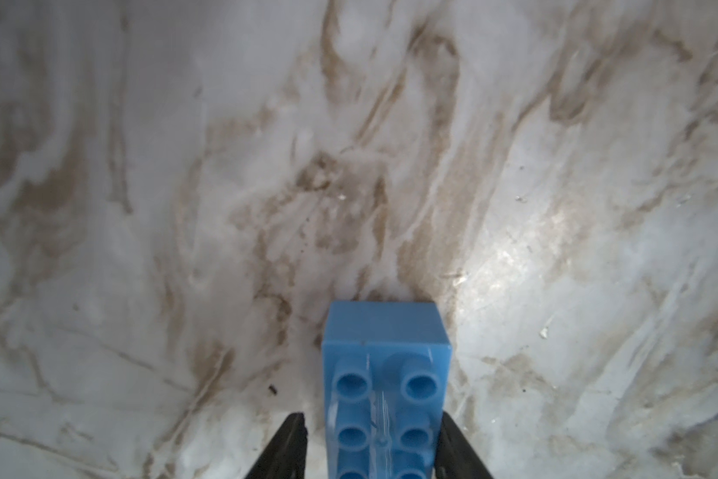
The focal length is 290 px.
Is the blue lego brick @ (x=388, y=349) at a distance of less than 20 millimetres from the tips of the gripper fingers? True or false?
false

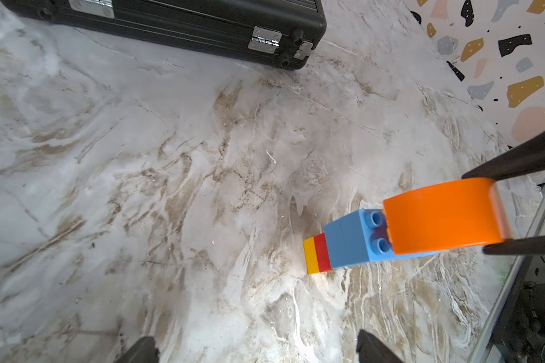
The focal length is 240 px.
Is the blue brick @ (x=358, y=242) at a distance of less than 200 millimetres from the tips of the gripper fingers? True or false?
true

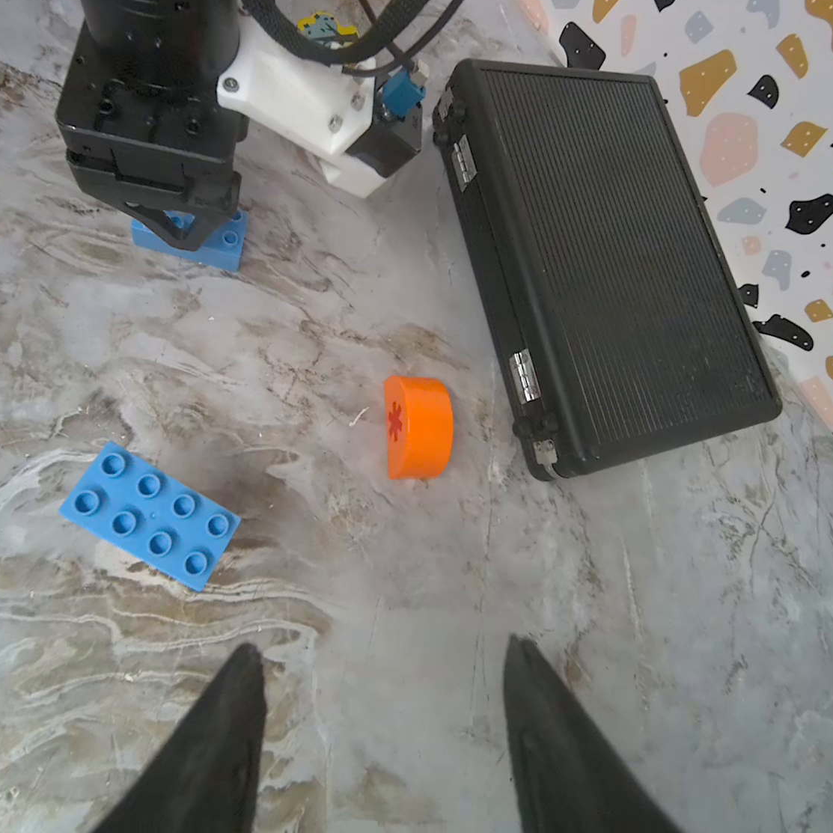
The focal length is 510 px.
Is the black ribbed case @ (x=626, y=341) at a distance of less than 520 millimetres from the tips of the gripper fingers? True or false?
true

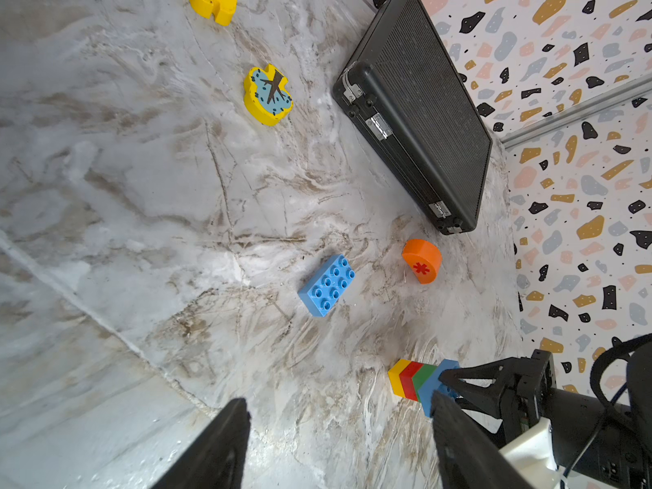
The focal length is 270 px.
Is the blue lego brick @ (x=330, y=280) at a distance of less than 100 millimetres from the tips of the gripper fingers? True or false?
false

